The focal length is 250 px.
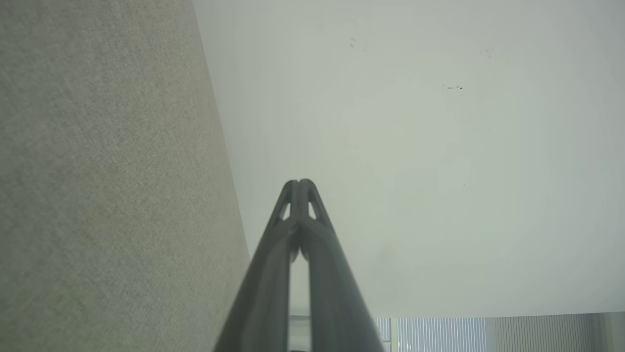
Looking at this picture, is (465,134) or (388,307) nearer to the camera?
(465,134)

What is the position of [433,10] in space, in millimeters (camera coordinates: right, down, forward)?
(243, -334, 482)

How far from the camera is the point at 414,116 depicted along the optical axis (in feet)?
2.028

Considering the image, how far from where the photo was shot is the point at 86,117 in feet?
0.443

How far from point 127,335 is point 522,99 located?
32.01 inches

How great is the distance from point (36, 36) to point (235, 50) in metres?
0.468

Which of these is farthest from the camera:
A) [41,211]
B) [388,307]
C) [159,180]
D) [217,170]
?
[388,307]

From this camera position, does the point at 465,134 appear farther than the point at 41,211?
Yes

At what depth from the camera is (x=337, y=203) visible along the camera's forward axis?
79.7 centimetres

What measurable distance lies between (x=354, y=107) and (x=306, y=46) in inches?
7.03

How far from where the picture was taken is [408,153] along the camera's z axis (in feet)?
2.239

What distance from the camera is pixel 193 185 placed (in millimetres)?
256

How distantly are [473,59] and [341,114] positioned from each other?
0.315 metres

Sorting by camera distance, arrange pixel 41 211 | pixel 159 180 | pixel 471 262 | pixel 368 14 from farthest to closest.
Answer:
pixel 471 262 → pixel 368 14 → pixel 159 180 → pixel 41 211

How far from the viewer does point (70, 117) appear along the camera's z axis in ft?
0.413

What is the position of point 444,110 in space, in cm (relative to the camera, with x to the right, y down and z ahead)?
(32.6, -16.4, 60.9)

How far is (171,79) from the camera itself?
0.707 ft

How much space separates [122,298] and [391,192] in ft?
2.316

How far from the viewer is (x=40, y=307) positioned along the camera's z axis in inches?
4.52

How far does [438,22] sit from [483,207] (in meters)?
0.586

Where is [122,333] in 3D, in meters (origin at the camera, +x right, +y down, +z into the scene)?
(-0.136, 0.112, 0.168)

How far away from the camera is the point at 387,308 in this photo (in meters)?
1.206

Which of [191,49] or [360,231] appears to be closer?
[191,49]
